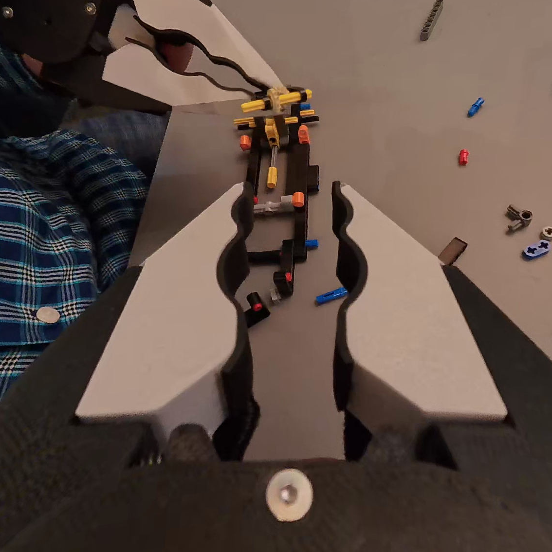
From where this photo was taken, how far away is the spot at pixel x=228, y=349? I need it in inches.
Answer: 3.0 inches
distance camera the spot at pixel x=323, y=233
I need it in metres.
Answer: 0.270 metres
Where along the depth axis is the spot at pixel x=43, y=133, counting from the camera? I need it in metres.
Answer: 0.395 metres
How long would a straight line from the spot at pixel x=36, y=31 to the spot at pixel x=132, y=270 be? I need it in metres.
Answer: 0.188 metres
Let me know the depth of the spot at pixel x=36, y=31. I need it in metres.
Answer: 0.197 metres
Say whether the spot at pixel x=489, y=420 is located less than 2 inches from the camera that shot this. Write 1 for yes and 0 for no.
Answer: 0
